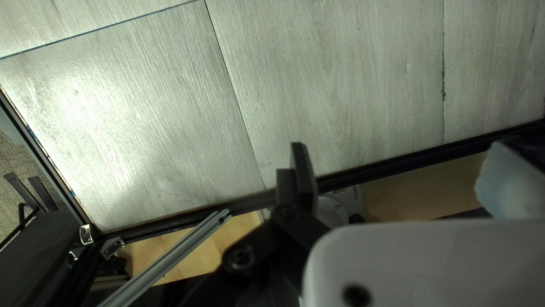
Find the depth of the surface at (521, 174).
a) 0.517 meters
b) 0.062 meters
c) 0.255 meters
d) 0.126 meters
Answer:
d) 0.126 meters
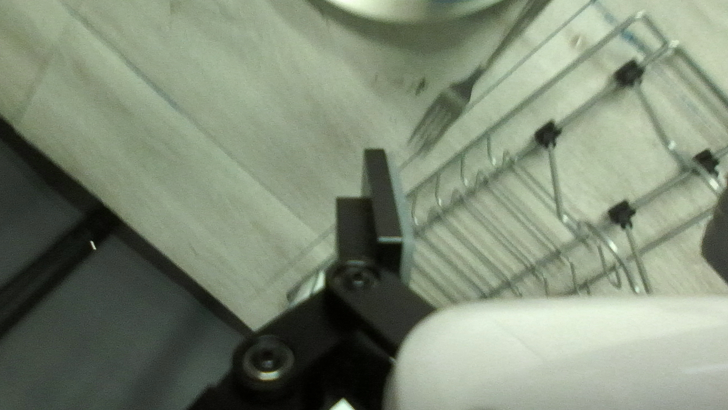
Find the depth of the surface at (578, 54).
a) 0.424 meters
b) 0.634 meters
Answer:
a) 0.424 meters
